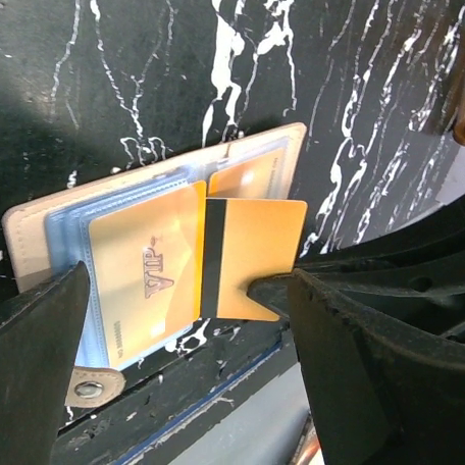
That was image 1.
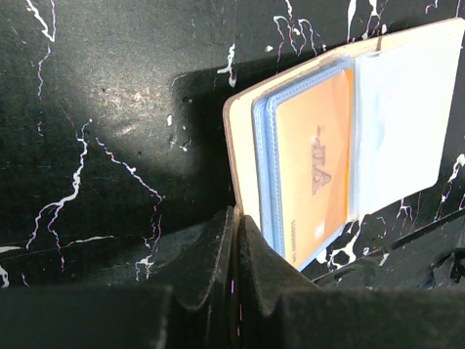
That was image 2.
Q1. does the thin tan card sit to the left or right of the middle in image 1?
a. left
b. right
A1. a.

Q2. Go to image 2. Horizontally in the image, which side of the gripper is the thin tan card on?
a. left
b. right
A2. b.

